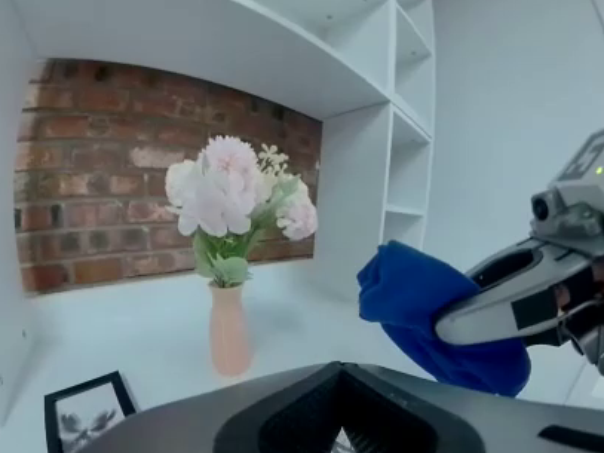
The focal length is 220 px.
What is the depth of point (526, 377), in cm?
11.9
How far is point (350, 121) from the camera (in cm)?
52.3
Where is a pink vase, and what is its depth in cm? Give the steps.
Location: (230, 330)
Edges: (209, 331), (247, 331)
Size in the image = 247 − 209 = 38 px
Real size ≈ 4.8 cm
Distance = focal length × real size / size in the image = 220 × 4.8 / 38 = 27.8 cm
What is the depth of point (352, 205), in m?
0.553
